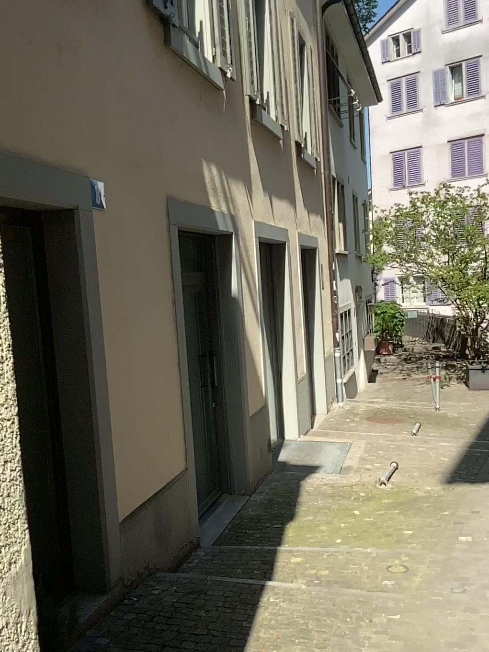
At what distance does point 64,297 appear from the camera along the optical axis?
13.1 feet

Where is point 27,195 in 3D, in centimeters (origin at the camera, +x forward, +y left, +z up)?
(364, 102, 61)

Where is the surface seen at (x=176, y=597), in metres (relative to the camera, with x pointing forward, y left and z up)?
(4.31, 0.38, -1.53)

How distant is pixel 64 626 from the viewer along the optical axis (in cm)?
222

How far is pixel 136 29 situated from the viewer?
5.02 m

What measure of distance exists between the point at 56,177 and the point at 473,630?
3.03 m

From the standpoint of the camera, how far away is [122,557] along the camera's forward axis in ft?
13.9

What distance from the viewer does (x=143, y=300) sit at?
4.92 meters

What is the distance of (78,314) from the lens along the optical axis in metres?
4.01

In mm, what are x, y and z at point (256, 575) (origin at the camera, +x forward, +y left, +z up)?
(4717, -71, -1539)

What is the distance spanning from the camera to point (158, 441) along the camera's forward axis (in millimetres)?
4979

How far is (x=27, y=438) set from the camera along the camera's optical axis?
159 inches

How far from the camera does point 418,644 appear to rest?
3628 millimetres

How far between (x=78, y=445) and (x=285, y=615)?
1.41 metres
